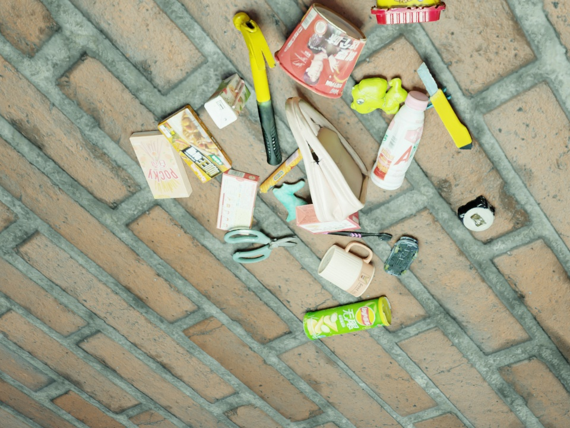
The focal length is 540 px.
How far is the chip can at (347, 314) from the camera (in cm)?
135.6
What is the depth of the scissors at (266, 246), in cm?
127.6
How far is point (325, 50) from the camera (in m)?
0.874
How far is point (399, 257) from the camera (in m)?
1.222
